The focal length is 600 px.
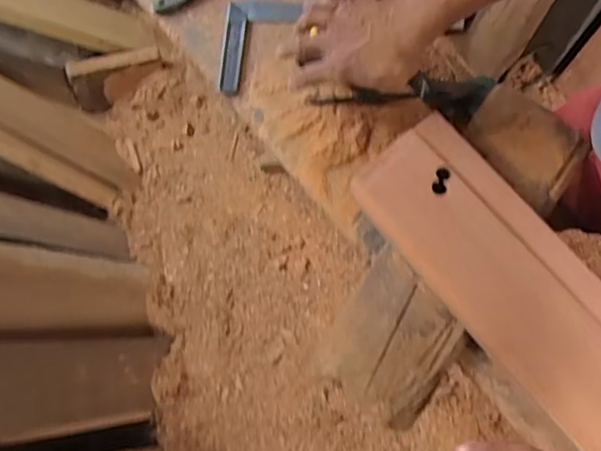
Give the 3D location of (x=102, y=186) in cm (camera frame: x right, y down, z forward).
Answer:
(-35.4, -7.4, 112.9)

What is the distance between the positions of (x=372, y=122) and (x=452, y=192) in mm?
153

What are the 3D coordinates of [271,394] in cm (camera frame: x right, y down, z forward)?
(-4.0, 25.5, 93.7)

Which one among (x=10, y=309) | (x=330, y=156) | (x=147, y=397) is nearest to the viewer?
(x=330, y=156)

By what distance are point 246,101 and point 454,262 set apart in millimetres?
322

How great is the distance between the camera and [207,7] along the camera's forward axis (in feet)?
2.48

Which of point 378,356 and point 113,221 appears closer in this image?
point 378,356

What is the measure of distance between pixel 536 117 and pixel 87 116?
907mm

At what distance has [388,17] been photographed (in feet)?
1.86

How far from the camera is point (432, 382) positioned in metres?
0.62

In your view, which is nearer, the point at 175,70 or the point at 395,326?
the point at 395,326

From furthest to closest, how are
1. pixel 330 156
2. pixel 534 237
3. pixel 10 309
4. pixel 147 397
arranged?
pixel 147 397 > pixel 10 309 > pixel 330 156 > pixel 534 237

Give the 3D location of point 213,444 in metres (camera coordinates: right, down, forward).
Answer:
(-0.126, 0.329, 0.946)

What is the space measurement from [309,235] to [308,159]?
0.35 m

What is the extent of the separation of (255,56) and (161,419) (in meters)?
0.56

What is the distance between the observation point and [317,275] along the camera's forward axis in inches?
39.25

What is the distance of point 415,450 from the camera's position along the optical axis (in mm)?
865

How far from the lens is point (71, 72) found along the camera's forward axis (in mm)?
1186

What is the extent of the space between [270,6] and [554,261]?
462 mm

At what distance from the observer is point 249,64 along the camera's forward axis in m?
0.74

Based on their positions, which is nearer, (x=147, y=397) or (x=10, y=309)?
(x=10, y=309)

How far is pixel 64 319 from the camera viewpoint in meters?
0.87

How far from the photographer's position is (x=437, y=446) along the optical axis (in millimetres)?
833
